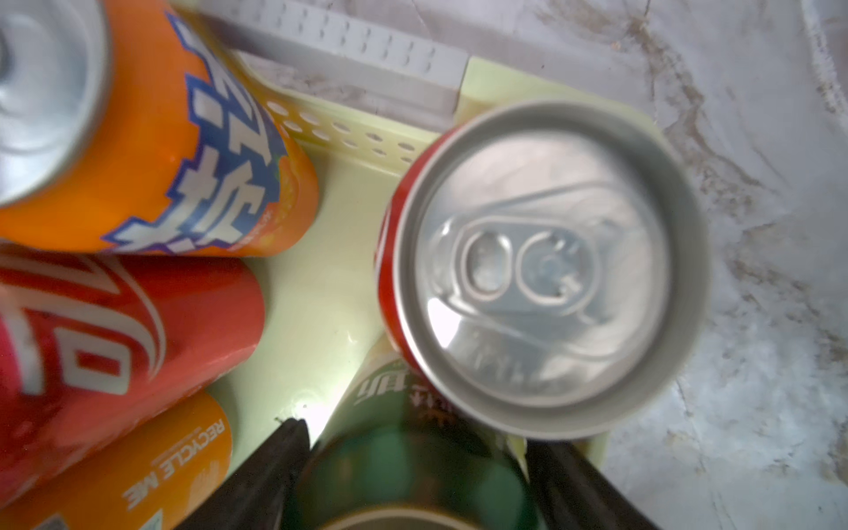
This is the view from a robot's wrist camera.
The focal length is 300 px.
In image coordinates where y increases downward, which object has the smaller y value: the red can @ 541,266 or the dark green can @ 413,477?
the red can
If you cut out the dark green can @ 413,477 and the red can @ 541,266 and pasted them in a row reversing their left-to-right order, which would be leftmost, the red can @ 541,266 or the dark green can @ 413,477?
the red can
